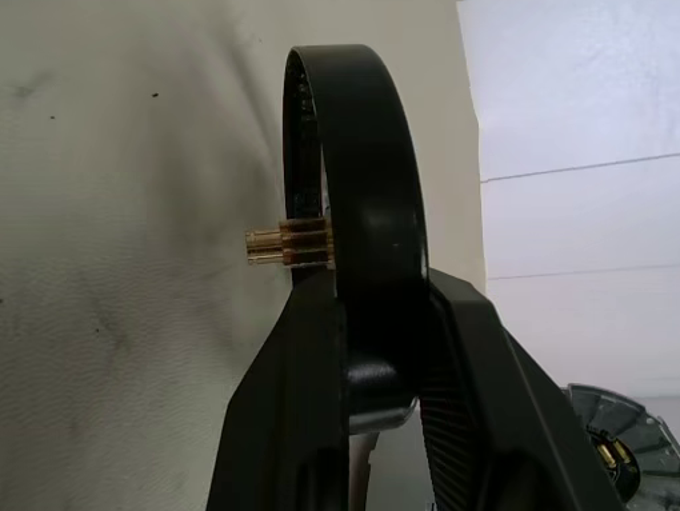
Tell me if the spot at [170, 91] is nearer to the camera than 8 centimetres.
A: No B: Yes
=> A
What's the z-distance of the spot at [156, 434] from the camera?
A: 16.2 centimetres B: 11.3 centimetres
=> B
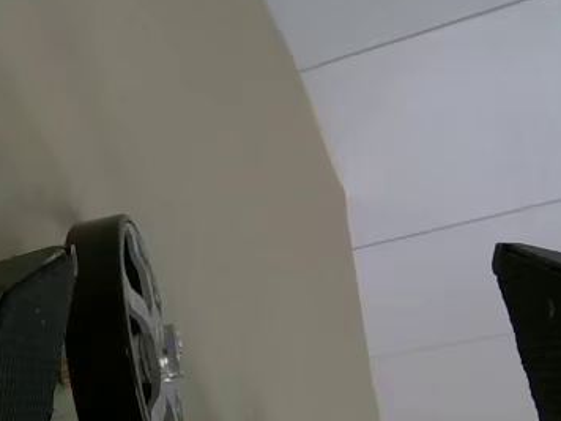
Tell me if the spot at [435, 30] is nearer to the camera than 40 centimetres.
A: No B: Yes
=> A
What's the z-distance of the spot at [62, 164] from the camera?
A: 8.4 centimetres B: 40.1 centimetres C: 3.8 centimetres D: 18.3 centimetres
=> D
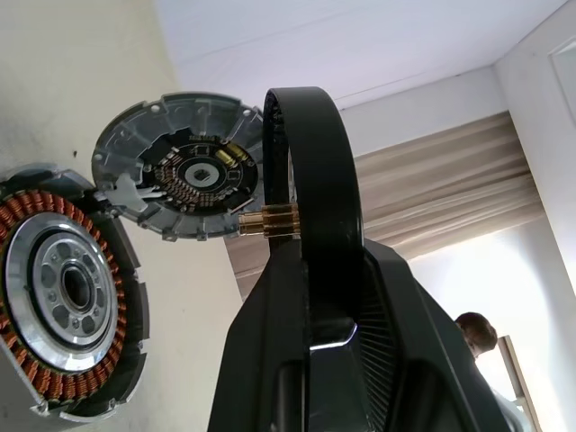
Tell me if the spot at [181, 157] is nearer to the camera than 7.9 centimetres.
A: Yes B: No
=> B
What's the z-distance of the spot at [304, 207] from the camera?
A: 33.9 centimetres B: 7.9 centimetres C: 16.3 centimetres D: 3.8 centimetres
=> B
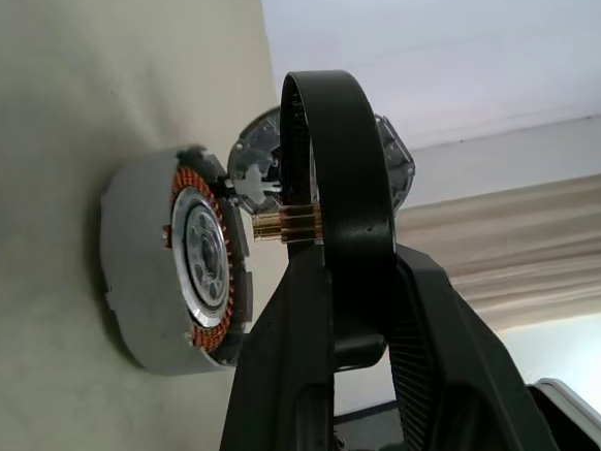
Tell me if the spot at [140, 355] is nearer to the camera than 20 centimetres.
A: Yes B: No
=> A
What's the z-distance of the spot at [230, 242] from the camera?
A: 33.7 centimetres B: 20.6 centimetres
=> B
